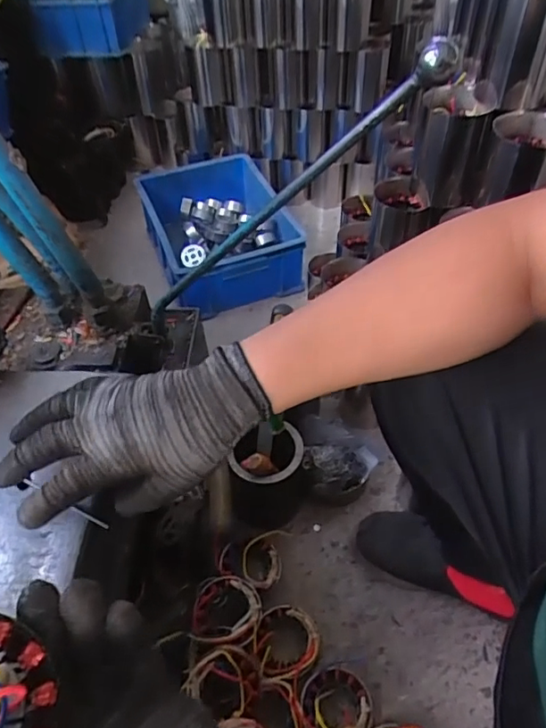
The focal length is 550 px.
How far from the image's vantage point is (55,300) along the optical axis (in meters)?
0.653

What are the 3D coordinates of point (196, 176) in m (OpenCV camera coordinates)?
(-0.194, -0.478, 1.388)

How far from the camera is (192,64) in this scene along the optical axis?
4.265 feet

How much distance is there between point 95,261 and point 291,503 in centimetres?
91.8

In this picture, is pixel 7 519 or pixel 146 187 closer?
pixel 7 519

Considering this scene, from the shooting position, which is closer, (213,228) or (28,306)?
(28,306)

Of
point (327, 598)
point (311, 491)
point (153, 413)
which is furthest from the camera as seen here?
point (311, 491)

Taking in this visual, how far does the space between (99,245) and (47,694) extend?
136.4cm

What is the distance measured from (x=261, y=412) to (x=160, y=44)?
1.617m

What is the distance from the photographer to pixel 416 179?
0.824m

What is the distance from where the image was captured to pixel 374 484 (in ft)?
3.018

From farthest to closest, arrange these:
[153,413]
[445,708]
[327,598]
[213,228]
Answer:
1. [213,228]
2. [327,598]
3. [445,708]
4. [153,413]

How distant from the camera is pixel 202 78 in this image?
52.20 inches

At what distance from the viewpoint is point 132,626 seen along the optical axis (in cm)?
29.1

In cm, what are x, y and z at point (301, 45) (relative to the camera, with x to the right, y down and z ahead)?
(6.6, -74.8, 127.8)

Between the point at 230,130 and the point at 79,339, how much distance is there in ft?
3.386

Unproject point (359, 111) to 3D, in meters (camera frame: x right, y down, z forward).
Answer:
(0.206, -0.603, 1.305)

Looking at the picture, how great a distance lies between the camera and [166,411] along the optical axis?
39.1cm

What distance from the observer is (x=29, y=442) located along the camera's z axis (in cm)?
39.1

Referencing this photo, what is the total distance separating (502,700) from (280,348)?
1.020ft

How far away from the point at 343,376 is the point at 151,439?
0.491 feet

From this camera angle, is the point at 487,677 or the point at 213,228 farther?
the point at 213,228

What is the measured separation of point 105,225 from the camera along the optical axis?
5.031 feet
